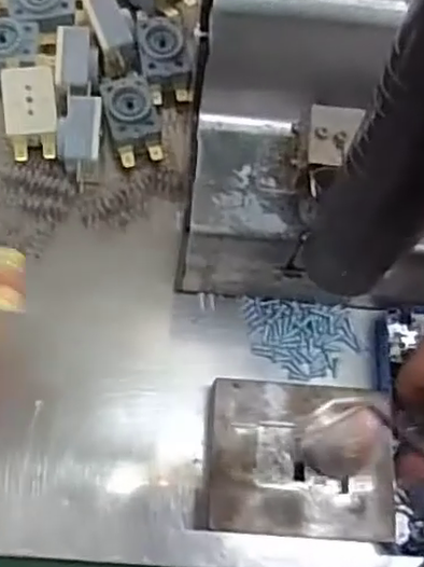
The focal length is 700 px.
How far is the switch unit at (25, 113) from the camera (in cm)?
36.8
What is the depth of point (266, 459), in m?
0.30
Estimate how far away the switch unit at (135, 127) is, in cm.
37.1
